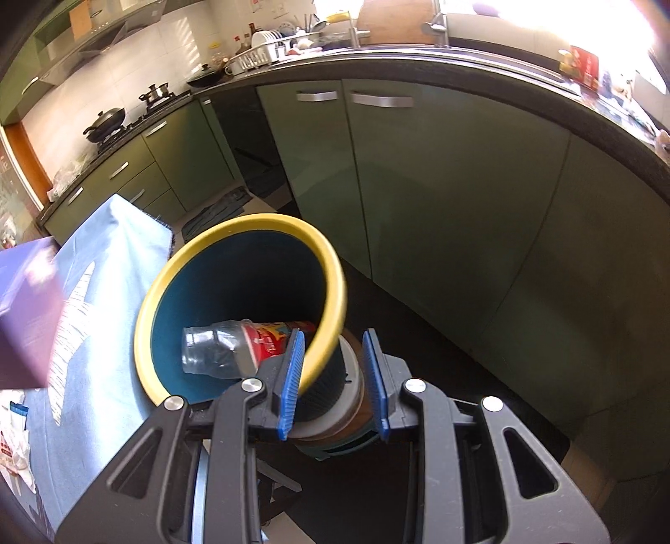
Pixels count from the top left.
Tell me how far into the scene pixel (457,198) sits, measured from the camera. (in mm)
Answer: 380
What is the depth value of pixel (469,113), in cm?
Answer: 25.7
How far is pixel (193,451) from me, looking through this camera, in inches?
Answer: 2.3
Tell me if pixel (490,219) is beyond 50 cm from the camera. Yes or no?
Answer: no
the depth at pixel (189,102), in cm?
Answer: 108.8
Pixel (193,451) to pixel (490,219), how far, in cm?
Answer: 43.8
